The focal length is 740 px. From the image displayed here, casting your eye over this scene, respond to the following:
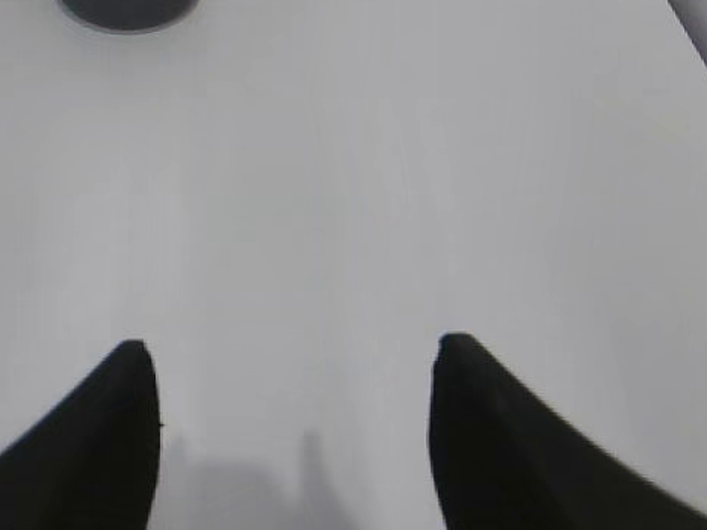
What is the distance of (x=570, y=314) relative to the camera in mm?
340

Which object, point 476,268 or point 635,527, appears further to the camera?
point 476,268

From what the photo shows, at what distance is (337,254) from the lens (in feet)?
1.129

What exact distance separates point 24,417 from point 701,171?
1.134 feet

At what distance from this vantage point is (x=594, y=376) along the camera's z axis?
324 mm

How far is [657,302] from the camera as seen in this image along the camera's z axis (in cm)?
34.9

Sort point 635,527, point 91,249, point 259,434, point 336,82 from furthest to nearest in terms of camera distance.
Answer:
point 336,82, point 91,249, point 259,434, point 635,527

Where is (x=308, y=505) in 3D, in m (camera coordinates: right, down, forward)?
(-0.017, 0.089, 0.280)

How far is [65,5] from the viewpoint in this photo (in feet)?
1.388

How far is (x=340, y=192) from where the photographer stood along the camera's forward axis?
0.365m

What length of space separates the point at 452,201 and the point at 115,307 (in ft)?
0.552

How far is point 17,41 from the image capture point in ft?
1.322

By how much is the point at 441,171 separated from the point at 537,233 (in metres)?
0.056

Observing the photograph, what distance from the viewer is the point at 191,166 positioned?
364 millimetres

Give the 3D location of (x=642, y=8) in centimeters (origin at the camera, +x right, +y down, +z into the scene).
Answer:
(17.9, -16.0, 47.1)

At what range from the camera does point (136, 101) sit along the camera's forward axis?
38.6 centimetres

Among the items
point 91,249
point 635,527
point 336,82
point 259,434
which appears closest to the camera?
point 635,527

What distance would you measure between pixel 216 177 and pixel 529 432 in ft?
0.963

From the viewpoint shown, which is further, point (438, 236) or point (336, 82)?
point (336, 82)

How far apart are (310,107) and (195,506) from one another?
0.214 m

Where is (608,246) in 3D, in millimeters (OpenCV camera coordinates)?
(121, -9, 364)

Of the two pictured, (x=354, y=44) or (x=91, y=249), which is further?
(x=354, y=44)

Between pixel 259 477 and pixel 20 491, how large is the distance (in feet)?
0.704
